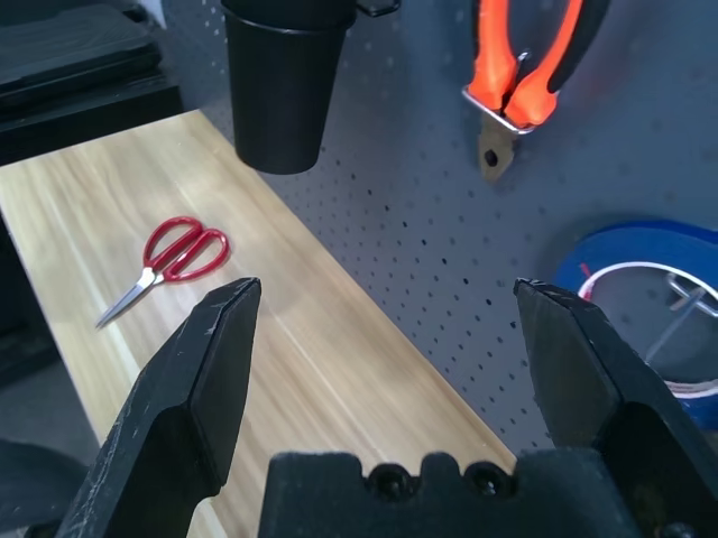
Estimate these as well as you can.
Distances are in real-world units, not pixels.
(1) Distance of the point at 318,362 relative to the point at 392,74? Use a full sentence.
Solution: Measured point to point, the point at 392,74 and the point at 318,362 are 27.3 centimetres apart.
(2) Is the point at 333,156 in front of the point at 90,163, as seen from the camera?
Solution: Yes
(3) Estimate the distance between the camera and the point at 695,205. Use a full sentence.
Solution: The depth of the point at 695,205 is 20.3 centimetres.
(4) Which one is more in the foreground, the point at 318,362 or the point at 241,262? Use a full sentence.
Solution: Looking at the point at 318,362 and the point at 241,262, what sits nearer the lens is the point at 318,362.
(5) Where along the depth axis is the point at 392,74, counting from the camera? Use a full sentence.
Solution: Relative to the camera, the point at 392,74 sits at a depth of 32.2 centimetres.
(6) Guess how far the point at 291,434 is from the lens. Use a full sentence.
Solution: In this image, the depth of the point at 291,434 is roughly 39.6 centimetres.
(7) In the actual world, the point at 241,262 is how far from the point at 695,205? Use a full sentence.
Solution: The segment joining the point at 241,262 and the point at 695,205 has a length of 42.5 centimetres.
